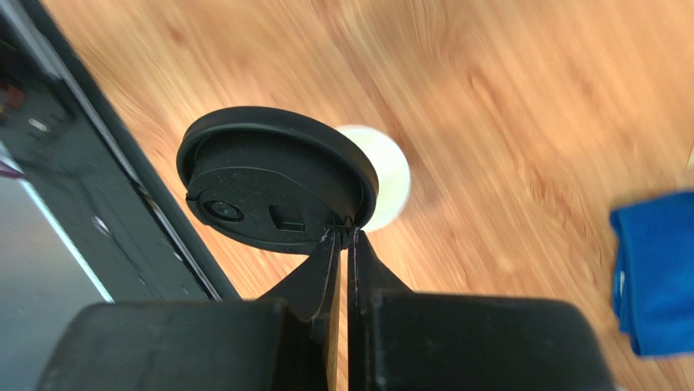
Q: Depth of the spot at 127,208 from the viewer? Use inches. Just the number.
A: 17.0
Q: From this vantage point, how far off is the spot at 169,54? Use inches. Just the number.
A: 15.3
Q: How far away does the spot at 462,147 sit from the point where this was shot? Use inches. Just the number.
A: 14.3
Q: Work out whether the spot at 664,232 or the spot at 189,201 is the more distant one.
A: spot at 664,232
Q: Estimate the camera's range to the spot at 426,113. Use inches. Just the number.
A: 14.3
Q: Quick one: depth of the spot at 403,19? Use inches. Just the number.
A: 13.7
